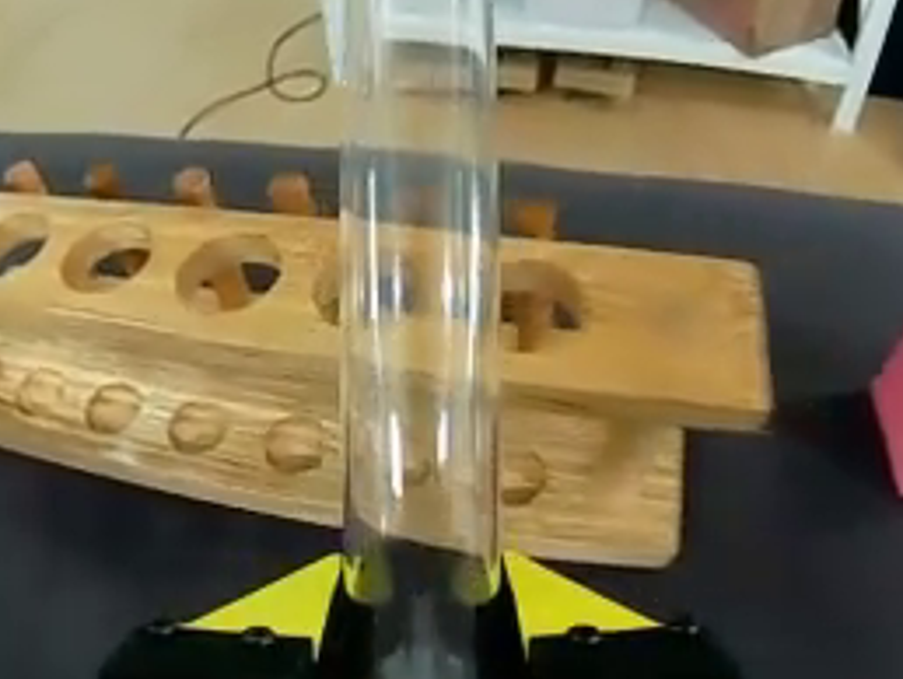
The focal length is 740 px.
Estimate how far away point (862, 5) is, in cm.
128.6
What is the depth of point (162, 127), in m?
1.622
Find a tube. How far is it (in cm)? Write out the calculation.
Location: (414, 12)
Edge pixels: (345, 403), (495, 402)
Apparent size = √((495 - 345)² + (403 - 402)²) = 150 px
Real size ≈ 2.0 cm
Depth = focal length × real size / apparent size = 740 × 2.0 / 150 = 9.9 cm
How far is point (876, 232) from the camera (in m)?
0.257
